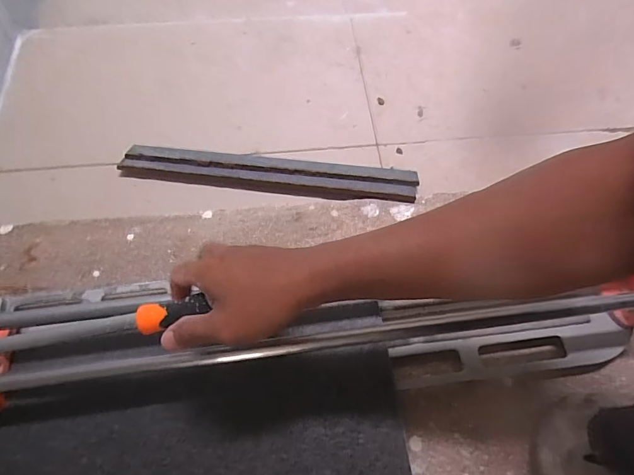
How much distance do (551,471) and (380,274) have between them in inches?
10.35

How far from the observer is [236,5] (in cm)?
74.7

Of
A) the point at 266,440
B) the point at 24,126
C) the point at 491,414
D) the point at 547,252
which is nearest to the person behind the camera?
the point at 547,252

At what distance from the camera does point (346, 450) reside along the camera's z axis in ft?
1.22

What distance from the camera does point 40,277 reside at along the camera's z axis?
471mm

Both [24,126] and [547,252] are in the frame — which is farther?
[24,126]

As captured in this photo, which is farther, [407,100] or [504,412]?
[407,100]

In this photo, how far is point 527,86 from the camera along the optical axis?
634 mm

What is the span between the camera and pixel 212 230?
0.51m

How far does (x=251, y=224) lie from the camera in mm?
514

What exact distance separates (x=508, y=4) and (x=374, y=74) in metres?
0.34

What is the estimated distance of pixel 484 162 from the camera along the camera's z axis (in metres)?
0.57

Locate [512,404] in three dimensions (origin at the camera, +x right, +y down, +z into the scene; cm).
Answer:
(20.4, 17.4, 41.7)

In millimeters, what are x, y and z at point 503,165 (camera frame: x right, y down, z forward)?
(268, -104, 572)

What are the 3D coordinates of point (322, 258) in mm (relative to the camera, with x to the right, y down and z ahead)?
(4, 15, 278)

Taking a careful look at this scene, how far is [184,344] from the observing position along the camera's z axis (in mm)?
305

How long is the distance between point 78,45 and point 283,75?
1.037ft

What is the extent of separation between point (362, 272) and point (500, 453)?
27.7 cm

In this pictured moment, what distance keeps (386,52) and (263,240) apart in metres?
0.40

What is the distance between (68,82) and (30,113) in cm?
7.0

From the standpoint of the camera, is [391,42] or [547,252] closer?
[547,252]

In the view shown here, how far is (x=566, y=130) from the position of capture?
0.61m

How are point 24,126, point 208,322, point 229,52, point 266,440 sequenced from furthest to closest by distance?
point 229,52 > point 24,126 > point 266,440 > point 208,322
